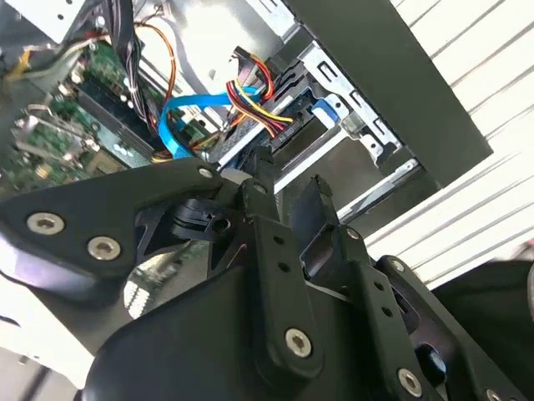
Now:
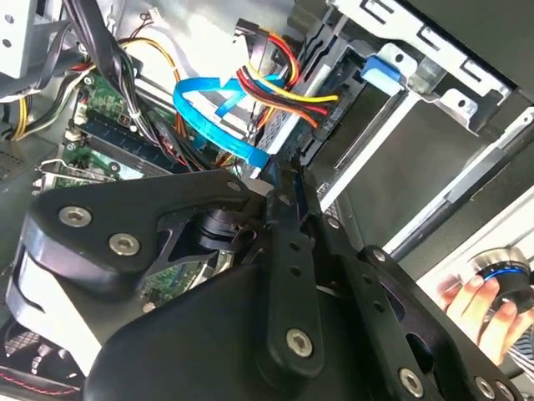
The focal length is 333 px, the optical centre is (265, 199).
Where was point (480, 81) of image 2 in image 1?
[383, 134]
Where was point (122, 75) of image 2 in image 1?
[130, 55]
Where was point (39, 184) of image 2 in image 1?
[21, 123]
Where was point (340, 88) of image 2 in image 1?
[296, 115]
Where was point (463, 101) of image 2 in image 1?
[374, 144]
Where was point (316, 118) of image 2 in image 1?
[275, 130]
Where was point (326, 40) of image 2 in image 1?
[297, 75]
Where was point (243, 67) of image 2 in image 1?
[232, 81]
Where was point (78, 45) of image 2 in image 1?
[95, 17]
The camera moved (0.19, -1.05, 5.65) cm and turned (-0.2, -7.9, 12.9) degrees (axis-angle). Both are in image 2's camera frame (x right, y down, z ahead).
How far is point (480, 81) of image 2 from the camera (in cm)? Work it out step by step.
Match in image 1: (383, 134)
Lens distortion: small
With the camera's turn undone = (383, 134) rotated by (0.2, 7.9, -12.9) degrees = (418, 97)
Parallax in x = 418 − 480 = -62 px
Pixels from centre = 418 − 265 = 153 px
Depth = (focal length × move right − pixels from centre × move ahead) / parallax = (333 × 0.19 − 153 × 5.65) / (-62) = (63.27 − 864.45) / (-62) = -801.18 / (-62) = 12.9 cm
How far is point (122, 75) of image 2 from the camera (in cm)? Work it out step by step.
Match in image 1: (130, 55)
Lens distortion: small
With the camera's turn undone = (130, 55) rotated by (0.2, 7.9, -12.9) degrees = (154, 88)
Parallax in x = 154 − 122 = 32 px
Pixels from centre = 154 − 265 = -111 px
Depth = (focal length × move right − pixels from centre × move ahead) / parallax = (333 × 0.19 − (-111) × 5.65) / 32 = (63.27 − (-627.15)) / 32 = 690.42 / 32 = 21.6 cm
